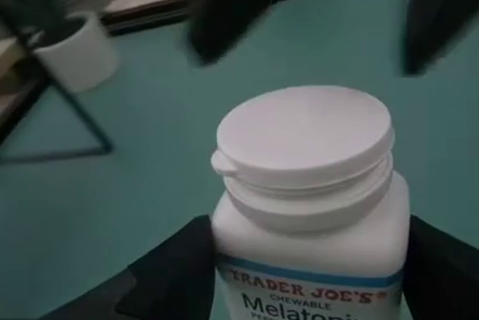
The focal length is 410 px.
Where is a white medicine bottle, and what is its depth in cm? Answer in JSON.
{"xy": [307, 225], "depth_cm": 8.4}
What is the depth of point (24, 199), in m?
0.438
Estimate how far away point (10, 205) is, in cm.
43.7
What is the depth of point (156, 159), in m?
0.419
